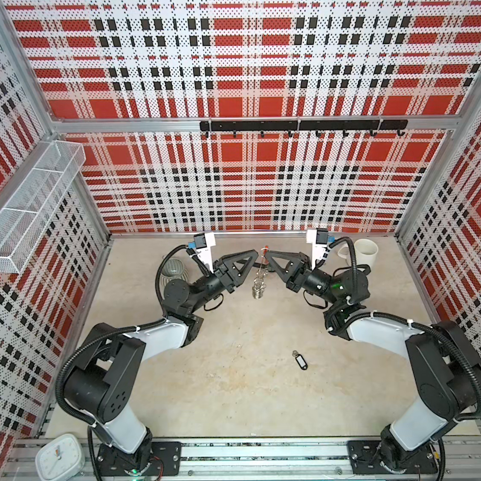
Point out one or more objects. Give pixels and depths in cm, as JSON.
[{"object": "black key fob", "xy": [298, 357], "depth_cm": 90.9}, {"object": "white wire mesh basket", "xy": [56, 171], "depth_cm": 82.2}]
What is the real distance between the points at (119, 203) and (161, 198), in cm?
16.4
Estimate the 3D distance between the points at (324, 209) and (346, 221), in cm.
11.1
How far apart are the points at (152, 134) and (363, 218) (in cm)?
84.0
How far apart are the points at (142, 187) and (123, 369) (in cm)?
81.0
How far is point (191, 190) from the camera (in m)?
1.146
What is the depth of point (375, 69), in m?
0.830
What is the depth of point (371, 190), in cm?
114.4
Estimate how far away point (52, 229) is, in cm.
95.6
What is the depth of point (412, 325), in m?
0.532
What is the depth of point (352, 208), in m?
1.218
